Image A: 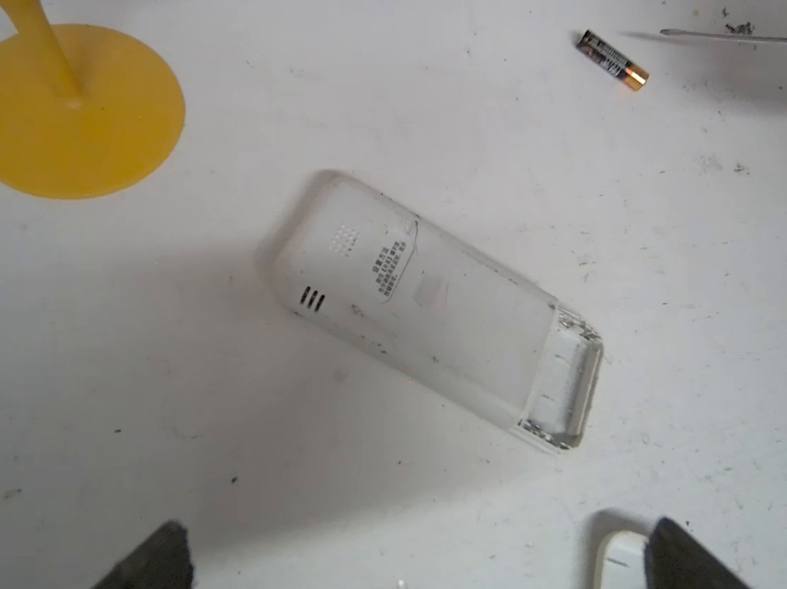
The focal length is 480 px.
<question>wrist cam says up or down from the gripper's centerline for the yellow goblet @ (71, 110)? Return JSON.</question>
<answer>{"result": "up"}</answer>
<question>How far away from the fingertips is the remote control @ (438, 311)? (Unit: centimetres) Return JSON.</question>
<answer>{"result_cm": 9.3}</answer>
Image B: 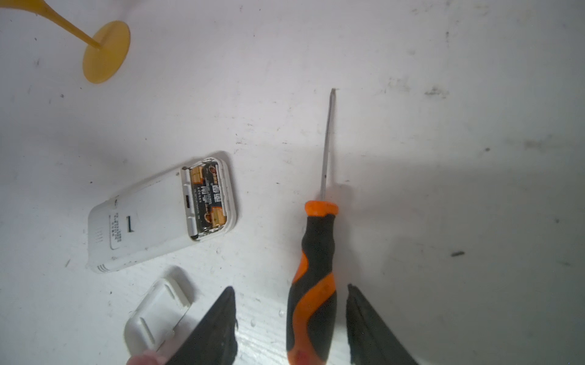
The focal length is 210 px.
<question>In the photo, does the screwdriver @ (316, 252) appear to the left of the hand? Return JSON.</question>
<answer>{"result": false}</answer>
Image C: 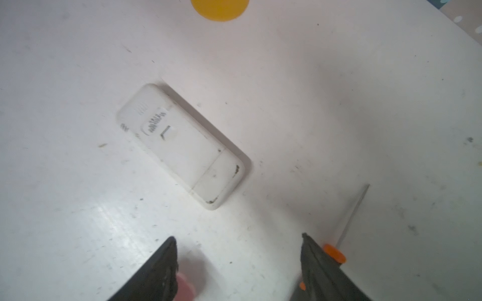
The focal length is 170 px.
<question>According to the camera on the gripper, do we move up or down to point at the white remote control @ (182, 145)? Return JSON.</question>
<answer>{"result": "up"}</answer>
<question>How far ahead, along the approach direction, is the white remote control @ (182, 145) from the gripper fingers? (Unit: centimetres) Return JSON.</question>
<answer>{"result_cm": 8.6}</answer>
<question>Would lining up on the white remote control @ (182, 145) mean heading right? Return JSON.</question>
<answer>{"result": false}</answer>
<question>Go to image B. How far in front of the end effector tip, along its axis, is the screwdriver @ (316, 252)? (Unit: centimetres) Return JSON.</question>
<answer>{"result_cm": 2.0}</answer>
